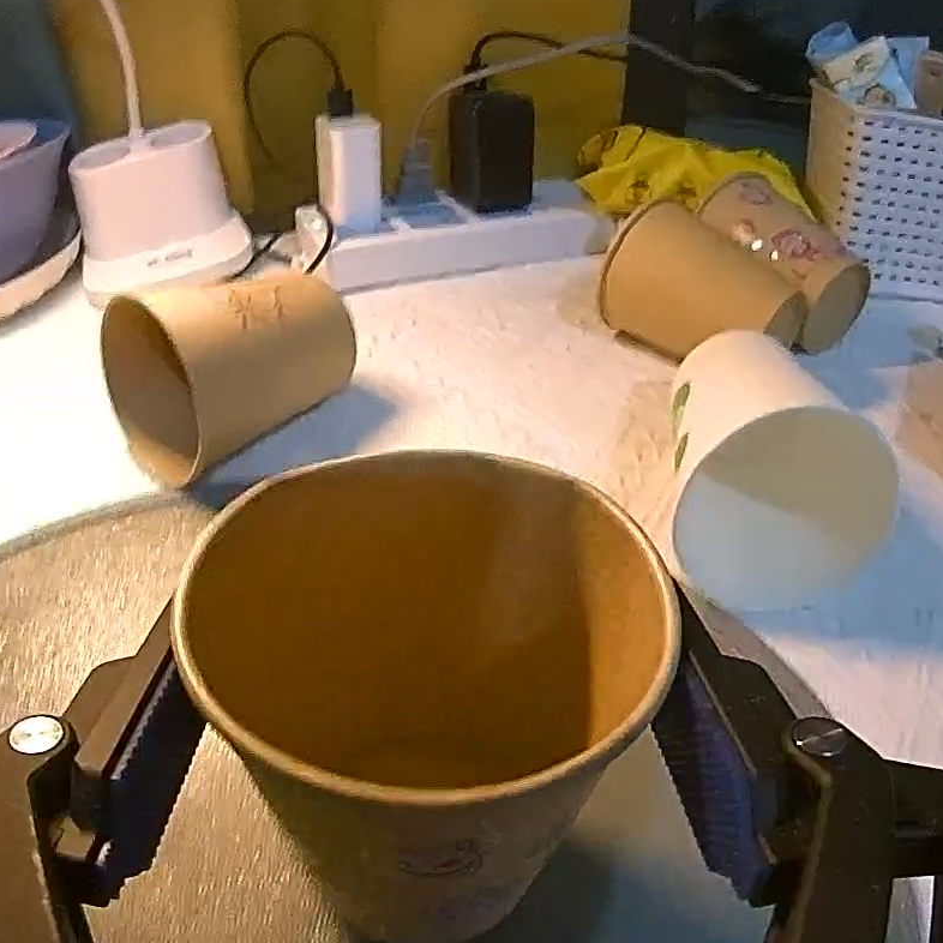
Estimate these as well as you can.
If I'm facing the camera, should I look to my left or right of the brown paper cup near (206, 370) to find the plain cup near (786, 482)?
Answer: left
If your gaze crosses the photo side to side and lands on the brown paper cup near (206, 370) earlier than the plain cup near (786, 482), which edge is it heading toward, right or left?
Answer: right
